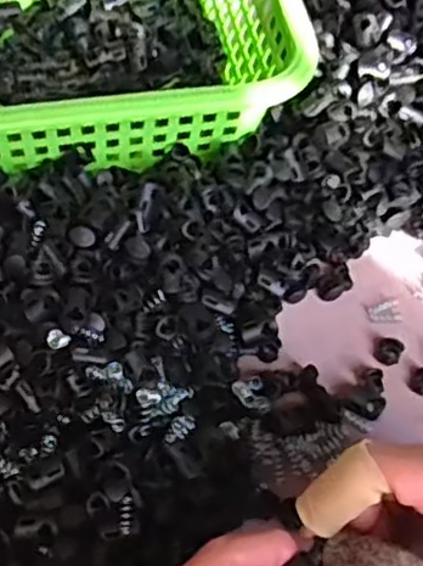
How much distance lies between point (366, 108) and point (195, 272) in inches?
6.36

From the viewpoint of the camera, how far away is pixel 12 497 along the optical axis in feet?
1.078

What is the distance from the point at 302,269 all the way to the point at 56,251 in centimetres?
14.1

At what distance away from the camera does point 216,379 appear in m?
0.364

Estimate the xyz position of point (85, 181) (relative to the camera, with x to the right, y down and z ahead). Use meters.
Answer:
(-0.072, -0.056, 0.436)

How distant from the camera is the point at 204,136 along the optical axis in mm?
439

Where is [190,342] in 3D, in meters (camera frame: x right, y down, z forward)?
(-0.011, 0.029, 0.372)

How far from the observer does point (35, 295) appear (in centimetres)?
35.0

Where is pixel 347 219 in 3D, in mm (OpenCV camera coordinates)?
(75, -34, 449)

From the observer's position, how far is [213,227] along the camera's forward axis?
40.3cm

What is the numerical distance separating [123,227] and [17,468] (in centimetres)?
12.8

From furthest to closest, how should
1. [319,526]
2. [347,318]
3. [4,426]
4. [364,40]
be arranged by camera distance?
[364,40]
[347,318]
[4,426]
[319,526]

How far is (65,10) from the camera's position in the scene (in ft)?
1.729

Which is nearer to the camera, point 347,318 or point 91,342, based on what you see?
point 91,342

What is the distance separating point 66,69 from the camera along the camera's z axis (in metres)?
0.507

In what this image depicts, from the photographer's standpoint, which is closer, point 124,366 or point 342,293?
point 124,366

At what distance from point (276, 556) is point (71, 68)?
349 millimetres

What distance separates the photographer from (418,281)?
1.489 ft

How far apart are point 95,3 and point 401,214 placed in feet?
0.808

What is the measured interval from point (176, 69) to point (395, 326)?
0.702 ft

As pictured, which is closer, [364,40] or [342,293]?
[342,293]

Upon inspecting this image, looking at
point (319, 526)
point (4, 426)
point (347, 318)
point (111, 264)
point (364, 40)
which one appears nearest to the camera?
point (319, 526)

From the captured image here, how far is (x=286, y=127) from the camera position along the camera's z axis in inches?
18.65
